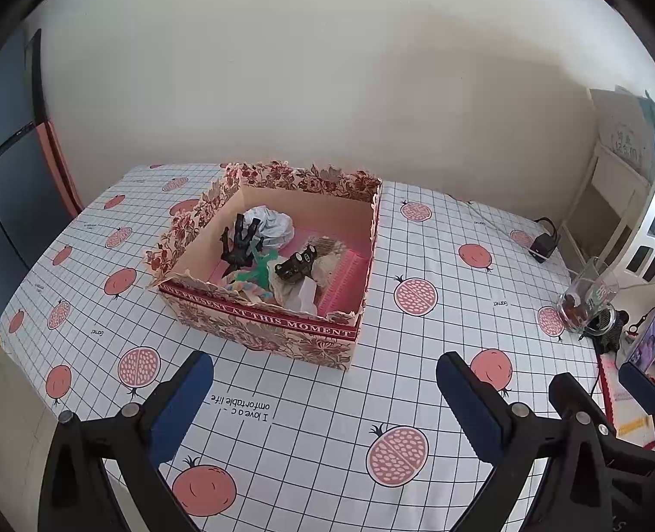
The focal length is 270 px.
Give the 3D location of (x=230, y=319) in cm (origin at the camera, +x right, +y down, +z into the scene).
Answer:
(-9.6, 5.3, 24.6)

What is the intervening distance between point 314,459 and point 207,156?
0.813m

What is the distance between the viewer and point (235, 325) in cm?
25.2

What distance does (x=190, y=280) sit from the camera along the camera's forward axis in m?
0.222

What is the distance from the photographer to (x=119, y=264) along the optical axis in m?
0.381

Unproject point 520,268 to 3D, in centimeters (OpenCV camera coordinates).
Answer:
(36.1, 0.0, 40.2)

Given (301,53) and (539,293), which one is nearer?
(539,293)

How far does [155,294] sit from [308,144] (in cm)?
50.3

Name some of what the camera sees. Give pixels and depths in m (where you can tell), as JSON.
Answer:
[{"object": "pink comb", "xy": [344, 283], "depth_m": 0.264}, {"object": "pastel braided ring", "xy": [247, 289]}, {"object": "floral cardboard box", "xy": [264, 326], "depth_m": 0.237}, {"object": "black clip-like toy", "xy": [238, 248], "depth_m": 0.338}, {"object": "pomegranate-print tablecloth", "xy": [411, 361], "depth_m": 0.287}, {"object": "small black car", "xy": [296, 266], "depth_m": 0.294}]

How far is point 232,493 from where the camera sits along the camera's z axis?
0.173m

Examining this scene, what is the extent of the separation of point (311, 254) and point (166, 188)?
1.608 feet

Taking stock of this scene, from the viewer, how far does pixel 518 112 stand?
41.0 centimetres

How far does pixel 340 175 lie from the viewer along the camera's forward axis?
360 mm

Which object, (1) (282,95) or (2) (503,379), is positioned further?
(1) (282,95)

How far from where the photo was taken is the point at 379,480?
0.628ft

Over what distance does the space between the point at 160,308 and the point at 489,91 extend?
747mm

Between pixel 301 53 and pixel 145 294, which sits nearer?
pixel 145 294

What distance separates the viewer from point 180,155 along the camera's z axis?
0.725 meters
